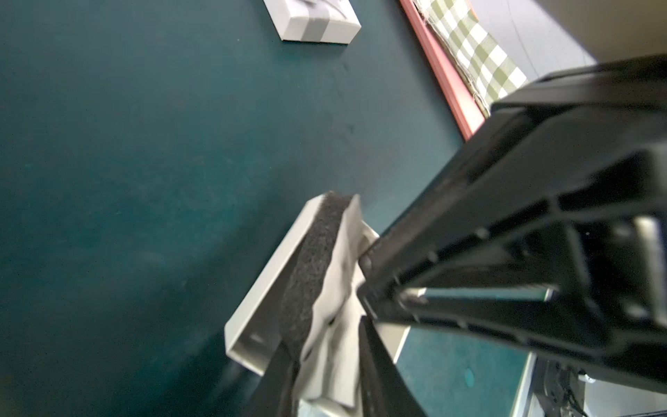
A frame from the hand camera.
Question: In the wrist-mounted camera's picture, how far above or below the tool's aim does the small box @ (323, 21) appear, in cm?
Answer: up: 12.2

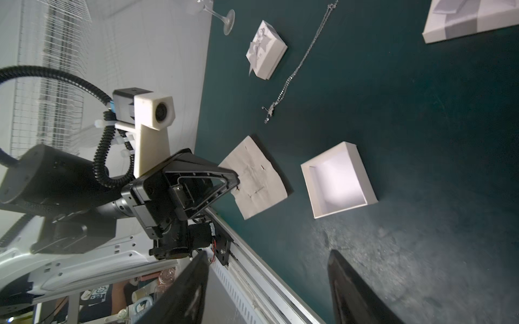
Question: In the wrist-mounted camera's picture, how far above or below the tool's aim does the white ribboned box @ (267, 47) appear, in cm?
Answer: up: 11.0

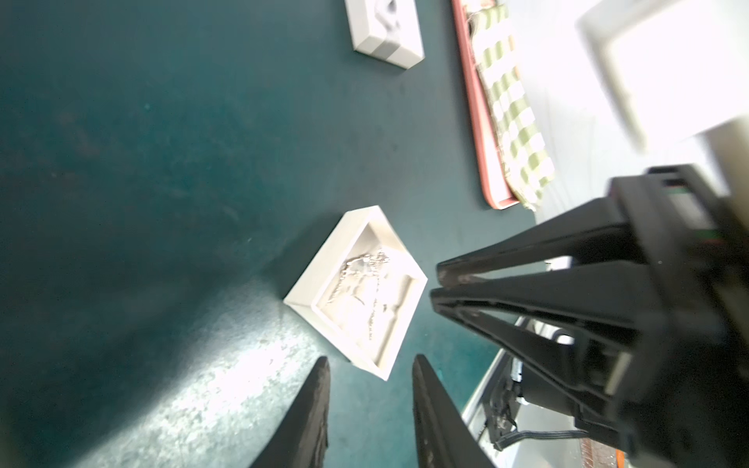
Question: In the wrist-mounted camera's picture, how far above or below the tool's aim does the small box @ (383, 22) appear, in cm?
Answer: up: 12.9

